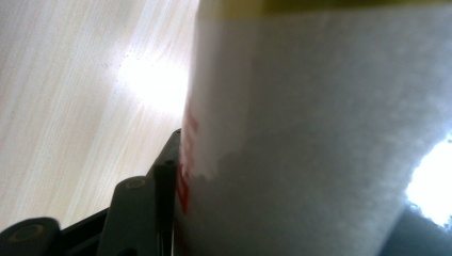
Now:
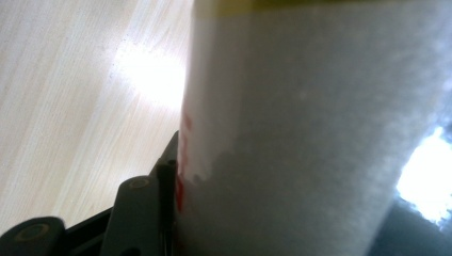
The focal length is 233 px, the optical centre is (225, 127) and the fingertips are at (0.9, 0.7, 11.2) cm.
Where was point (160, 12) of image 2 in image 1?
[161, 26]
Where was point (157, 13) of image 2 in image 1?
[158, 27]
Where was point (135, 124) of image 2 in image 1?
[140, 137]
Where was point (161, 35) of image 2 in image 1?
[163, 49]
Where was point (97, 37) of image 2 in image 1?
[100, 56]
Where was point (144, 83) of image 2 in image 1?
[148, 95]
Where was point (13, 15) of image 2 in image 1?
[18, 41]
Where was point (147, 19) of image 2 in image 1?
[149, 34]
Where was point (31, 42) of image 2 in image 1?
[36, 65]
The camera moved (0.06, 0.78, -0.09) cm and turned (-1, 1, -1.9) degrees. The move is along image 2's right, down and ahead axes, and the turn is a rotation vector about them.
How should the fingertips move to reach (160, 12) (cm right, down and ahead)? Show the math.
In image 1: (161, 26)
Lens distortion: small
Without the rotation = (161, 26) rotated by (1, -1, 1.9) degrees = (160, 18)
Parallax in y = 18 − 12 = 6 px, too small to triangulate
Depth by eye ≈ 26.5 cm
Right of the camera ≈ -7.5 cm
Down from the camera ≈ -13.3 cm
From the fingertips = (right, down, depth) − fingertips = (-7.5, -13.3, 26.5) − (0.9, 0.7, 11.2) = (-8.4, -14.0, 15.3) cm
Would closing now pinch that exact spot? no
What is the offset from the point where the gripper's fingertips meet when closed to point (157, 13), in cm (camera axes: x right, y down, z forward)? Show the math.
In image 1: (158, 27)
Lens distortion: small
Without the rotation = (158, 27) rotated by (1, -1, 1.9) degrees = (157, 19)
Parallax in y = 19 − 13 = 6 px, too small to triangulate
Depth by eye ≈ 26.0 cm
Right of the camera ≈ -7.7 cm
Down from the camera ≈ -12.9 cm
From the fingertips = (right, down, depth) − fingertips = (-7.7, -12.9, 26.0) − (0.9, 0.7, 11.2) = (-8.6, -13.6, 14.8) cm
Would closing now pinch that exact spot? no
